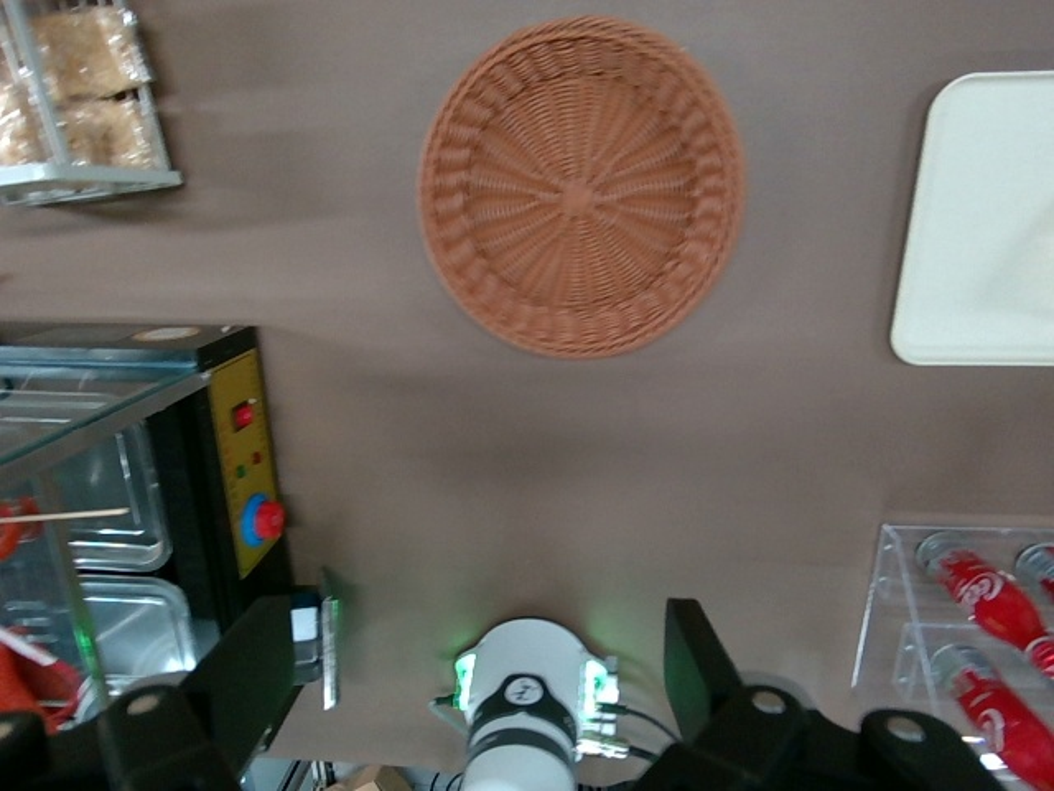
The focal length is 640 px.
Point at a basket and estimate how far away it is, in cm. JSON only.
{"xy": [580, 185], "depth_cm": 61.6}
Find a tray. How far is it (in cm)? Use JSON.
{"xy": [987, 233], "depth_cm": 60.3}
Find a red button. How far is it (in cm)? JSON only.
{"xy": [270, 521], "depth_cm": 71.3}
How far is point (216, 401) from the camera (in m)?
0.622
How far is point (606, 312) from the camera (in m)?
0.639
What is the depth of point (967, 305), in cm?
62.6
